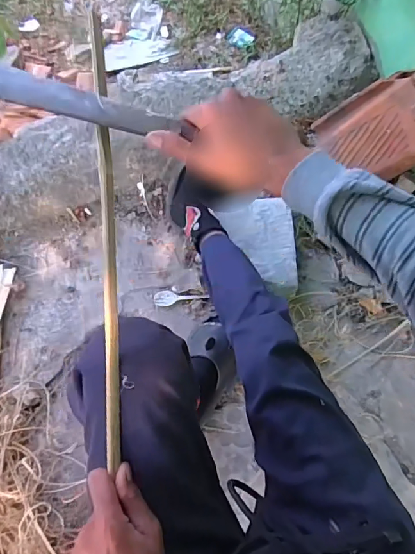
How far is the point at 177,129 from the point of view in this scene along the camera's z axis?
42.2 cm

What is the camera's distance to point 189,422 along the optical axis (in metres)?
0.436

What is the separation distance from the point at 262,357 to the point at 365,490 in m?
0.223

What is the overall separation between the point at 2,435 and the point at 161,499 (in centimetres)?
62.5

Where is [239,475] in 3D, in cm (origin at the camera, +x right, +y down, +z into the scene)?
(6.9, 42.0, 89.5)

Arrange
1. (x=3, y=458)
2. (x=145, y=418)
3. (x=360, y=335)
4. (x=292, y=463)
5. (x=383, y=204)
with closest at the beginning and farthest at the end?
(x=383, y=204) < (x=145, y=418) < (x=292, y=463) < (x=3, y=458) < (x=360, y=335)

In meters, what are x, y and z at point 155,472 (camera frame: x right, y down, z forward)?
(-0.049, 0.188, 0.410)

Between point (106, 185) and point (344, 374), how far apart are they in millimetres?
723

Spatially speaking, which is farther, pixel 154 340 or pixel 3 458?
pixel 3 458

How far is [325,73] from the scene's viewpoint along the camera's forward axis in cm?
112.7

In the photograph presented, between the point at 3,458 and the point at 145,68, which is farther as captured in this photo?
the point at 145,68

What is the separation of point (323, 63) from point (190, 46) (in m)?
0.943

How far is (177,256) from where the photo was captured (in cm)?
108.1

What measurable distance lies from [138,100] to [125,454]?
103.1 centimetres

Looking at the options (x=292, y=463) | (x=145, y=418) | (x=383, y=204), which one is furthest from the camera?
(x=292, y=463)

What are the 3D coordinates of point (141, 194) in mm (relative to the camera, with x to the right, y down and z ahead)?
(-173, -219, 1128)

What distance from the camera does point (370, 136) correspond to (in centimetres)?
100.0

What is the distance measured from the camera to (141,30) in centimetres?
205.2

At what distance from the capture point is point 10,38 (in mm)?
2017

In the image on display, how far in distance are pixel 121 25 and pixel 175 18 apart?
298 mm

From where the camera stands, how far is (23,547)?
76.1 cm

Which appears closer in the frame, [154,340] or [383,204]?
[383,204]

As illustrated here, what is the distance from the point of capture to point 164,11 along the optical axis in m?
2.054
